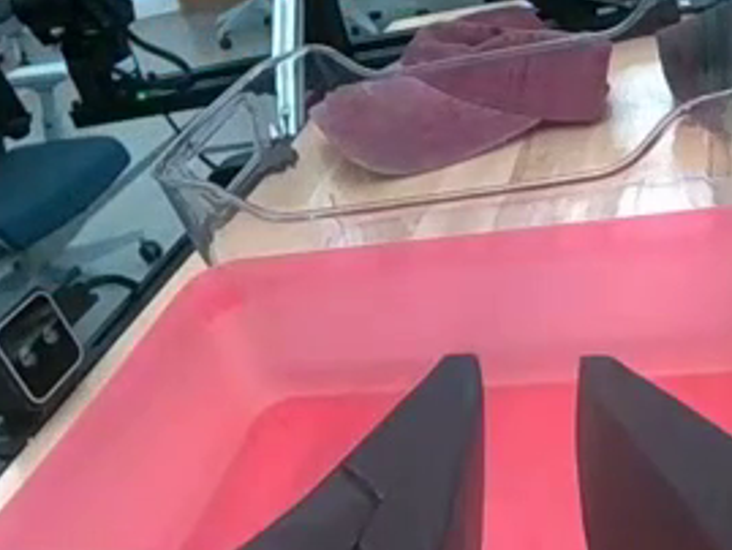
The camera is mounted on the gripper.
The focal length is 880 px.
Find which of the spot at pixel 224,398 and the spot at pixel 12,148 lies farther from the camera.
The spot at pixel 12,148
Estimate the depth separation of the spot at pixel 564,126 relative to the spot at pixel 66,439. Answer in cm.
24.8 cm
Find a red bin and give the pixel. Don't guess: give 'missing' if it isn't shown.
540,374
